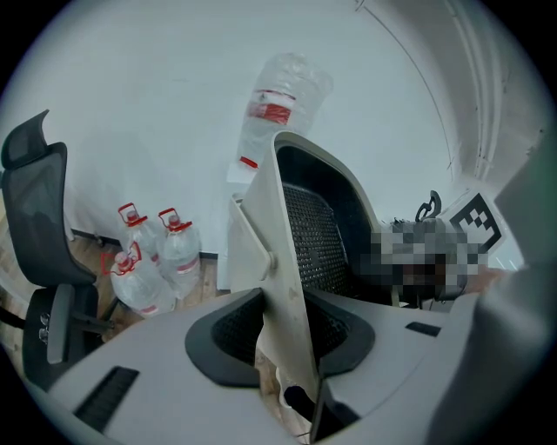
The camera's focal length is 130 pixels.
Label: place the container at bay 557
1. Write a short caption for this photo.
A gripper holds a pale container with a dark inside in a room with plastic bottles and an office chair.
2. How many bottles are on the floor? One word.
Three
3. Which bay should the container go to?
bay 557
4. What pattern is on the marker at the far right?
black and white squares
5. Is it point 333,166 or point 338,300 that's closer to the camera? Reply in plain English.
Weighing point 333,166 against point 338,300 for camera distance, the nearer is point 338,300.
